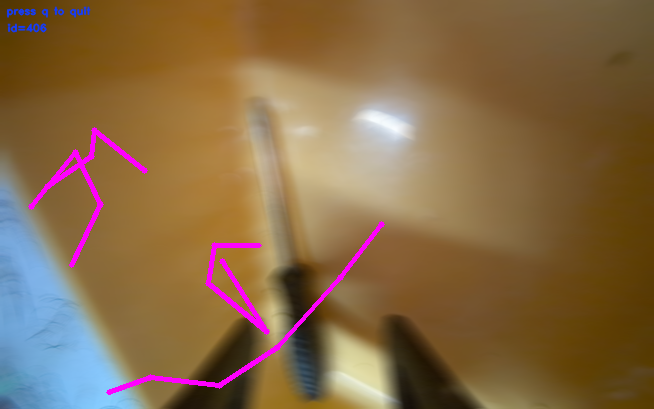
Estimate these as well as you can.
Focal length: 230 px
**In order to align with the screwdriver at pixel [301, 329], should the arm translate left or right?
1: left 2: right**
1

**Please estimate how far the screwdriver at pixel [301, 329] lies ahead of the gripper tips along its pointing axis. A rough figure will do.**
0.01 m

